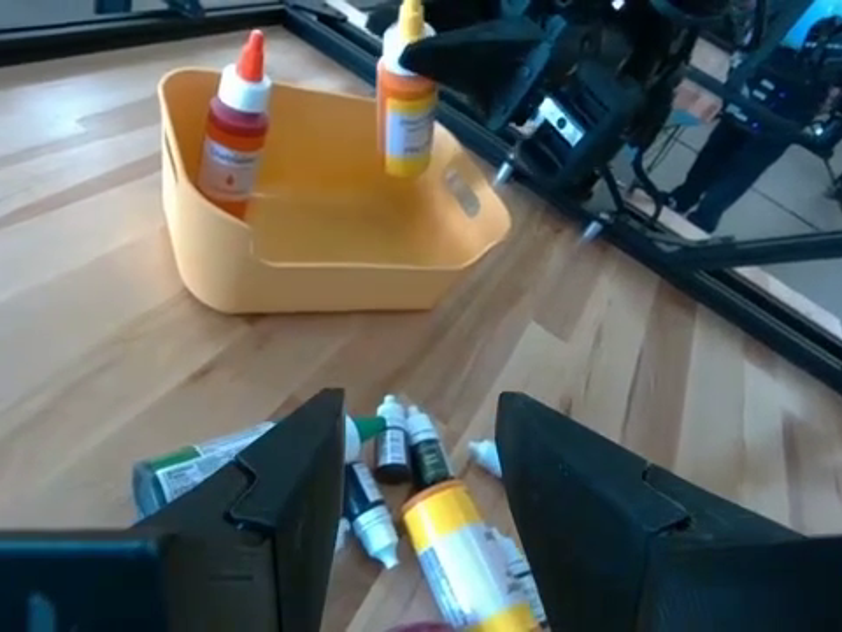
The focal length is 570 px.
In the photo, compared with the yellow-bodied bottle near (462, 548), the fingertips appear higher.
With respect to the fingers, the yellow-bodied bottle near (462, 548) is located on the right.
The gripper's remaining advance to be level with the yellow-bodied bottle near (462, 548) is 102 millimeters.
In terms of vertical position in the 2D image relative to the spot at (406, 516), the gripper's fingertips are further up.
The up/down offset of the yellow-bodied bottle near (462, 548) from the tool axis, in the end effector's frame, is 122 millimeters down.
